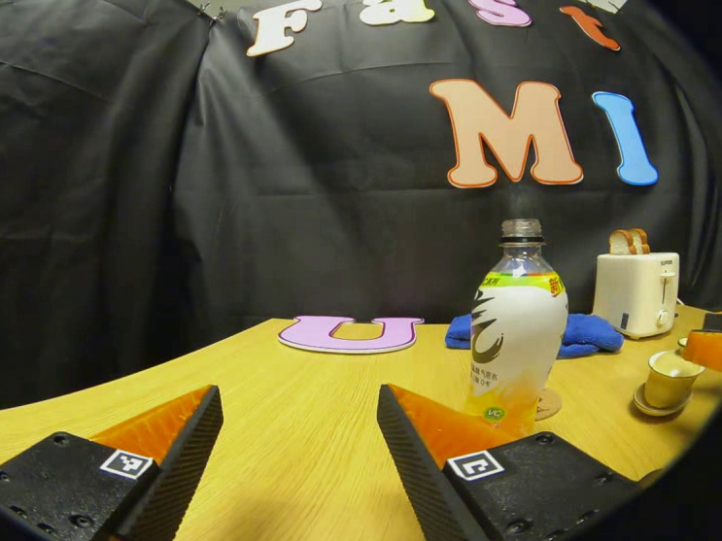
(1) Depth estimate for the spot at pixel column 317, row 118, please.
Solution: 777 millimeters.
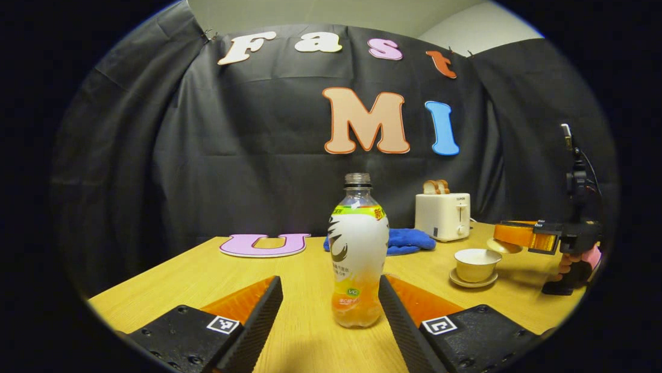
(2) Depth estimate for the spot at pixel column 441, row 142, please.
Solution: 808 millimeters.
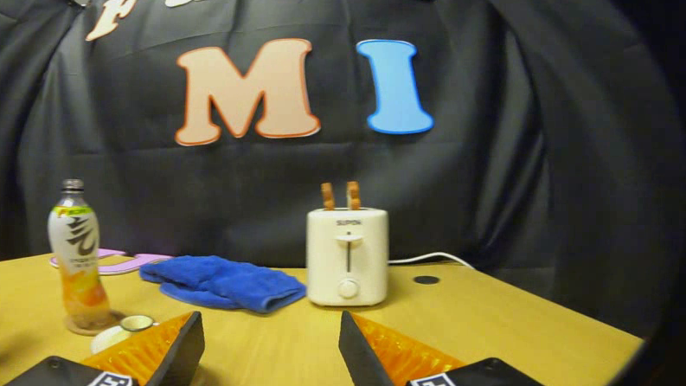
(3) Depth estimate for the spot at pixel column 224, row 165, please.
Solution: 672 millimeters.
